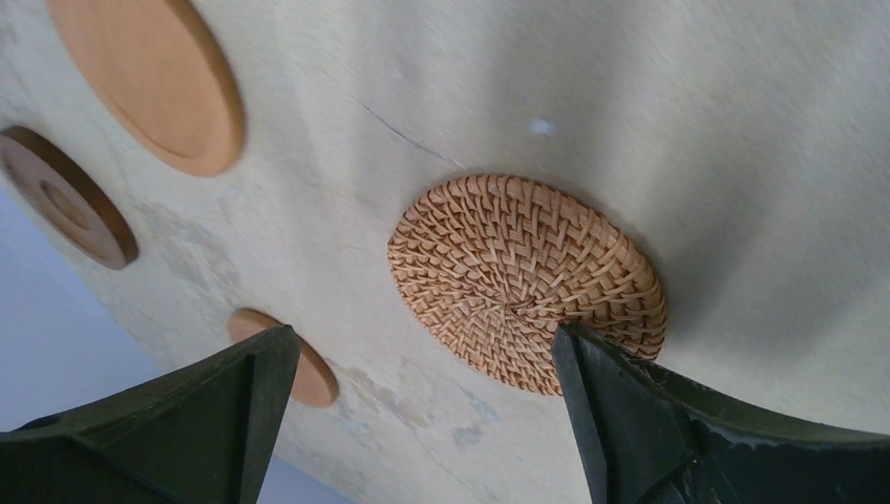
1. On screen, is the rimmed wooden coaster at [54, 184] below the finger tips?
No
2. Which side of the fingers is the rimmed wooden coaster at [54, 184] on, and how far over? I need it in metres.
Left: 0.25 metres
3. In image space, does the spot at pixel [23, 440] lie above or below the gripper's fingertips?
Below
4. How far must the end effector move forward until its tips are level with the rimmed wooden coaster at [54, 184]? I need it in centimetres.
~15 centimetres
